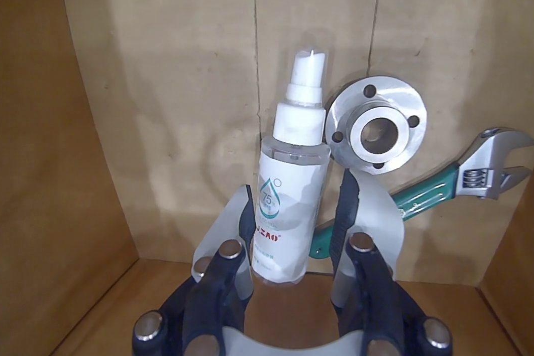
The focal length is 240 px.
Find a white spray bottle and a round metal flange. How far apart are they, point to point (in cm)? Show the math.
White spray bottle: pixel (295, 158), depth ≈ 12.5 cm
Round metal flange: pixel (361, 119), depth ≈ 12.9 cm
Offset in the image plane ≈ 4.2 cm
Depth offset = 12.9 − 12.5 = 0.4 cm
Distance = √(offset in the image plane² + depth offset²) = √(4.2² + 0.4²) = 4.2 cm
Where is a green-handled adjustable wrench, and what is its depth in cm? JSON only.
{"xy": [480, 174], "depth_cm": 14.2}
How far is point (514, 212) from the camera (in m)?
0.158
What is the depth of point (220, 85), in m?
0.145
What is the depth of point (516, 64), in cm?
12.2
